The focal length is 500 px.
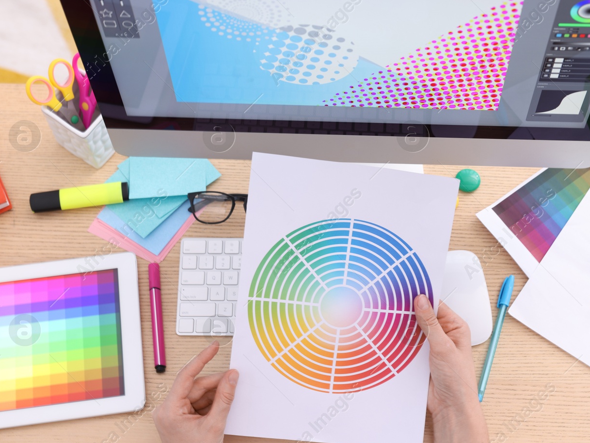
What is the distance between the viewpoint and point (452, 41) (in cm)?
56

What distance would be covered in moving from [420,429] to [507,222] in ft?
1.19

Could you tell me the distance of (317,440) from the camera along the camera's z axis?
696 millimetres

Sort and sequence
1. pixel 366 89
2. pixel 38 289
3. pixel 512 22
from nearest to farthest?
pixel 512 22, pixel 366 89, pixel 38 289

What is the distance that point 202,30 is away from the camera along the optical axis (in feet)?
1.88

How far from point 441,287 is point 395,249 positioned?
9 centimetres

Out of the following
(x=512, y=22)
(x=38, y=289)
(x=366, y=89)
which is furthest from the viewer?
(x=38, y=289)

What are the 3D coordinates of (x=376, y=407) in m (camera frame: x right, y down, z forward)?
(0.12, 0.26, 0.70)

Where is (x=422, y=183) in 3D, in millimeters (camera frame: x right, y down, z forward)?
(181, -54, 701)

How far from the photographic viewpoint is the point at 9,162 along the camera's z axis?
894mm

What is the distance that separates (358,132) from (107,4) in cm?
34

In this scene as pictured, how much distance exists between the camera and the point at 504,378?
740mm

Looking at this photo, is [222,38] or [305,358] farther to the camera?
[305,358]

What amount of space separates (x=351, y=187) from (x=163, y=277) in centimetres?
34

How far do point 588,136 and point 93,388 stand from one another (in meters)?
0.78

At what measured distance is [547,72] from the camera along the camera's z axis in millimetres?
579

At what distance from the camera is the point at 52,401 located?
2.45 ft

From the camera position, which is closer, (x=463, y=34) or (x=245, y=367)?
(x=463, y=34)

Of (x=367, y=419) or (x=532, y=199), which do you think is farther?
(x=532, y=199)

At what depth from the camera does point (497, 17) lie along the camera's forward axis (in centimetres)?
53

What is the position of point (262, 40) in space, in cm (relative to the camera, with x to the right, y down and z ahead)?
(-4, -21, 58)

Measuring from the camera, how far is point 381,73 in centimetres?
61

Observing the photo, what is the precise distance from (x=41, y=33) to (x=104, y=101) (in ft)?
4.80
